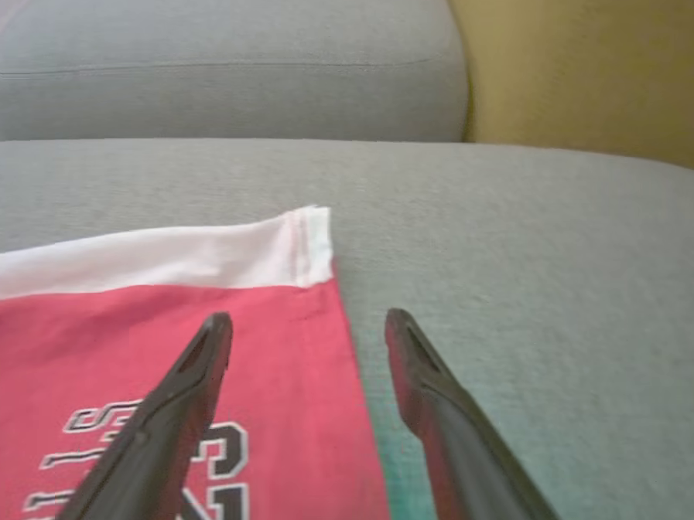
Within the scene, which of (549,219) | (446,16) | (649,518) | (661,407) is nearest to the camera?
(649,518)

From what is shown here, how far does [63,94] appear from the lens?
0.382 meters

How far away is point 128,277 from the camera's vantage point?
164 mm

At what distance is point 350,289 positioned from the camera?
6.72 inches

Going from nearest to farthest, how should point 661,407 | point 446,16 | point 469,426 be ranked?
point 469,426
point 661,407
point 446,16

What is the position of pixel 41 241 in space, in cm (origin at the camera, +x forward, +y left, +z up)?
(17.4, 15.2, 1.0)

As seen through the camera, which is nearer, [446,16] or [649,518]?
[649,518]

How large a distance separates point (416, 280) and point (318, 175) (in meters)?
0.090

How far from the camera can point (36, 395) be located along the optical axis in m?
0.127

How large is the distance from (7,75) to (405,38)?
42.8 cm

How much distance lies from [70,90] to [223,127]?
0.166 metres

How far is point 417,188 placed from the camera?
0.221 meters

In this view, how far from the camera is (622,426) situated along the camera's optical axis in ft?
0.468

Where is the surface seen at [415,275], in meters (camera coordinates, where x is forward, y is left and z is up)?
(0.178, -0.031, -0.007)

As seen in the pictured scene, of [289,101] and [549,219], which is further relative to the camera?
[289,101]

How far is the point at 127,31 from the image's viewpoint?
15.42 inches

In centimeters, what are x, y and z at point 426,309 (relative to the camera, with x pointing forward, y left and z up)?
(16.6, -3.4, -2.1)

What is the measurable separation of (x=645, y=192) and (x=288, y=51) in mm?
321

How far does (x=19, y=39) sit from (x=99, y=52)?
0.118 meters

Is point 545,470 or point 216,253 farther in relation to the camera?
point 216,253

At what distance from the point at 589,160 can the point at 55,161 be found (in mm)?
333

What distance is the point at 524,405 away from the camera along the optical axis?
0.143 metres

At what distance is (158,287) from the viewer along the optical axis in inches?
6.35
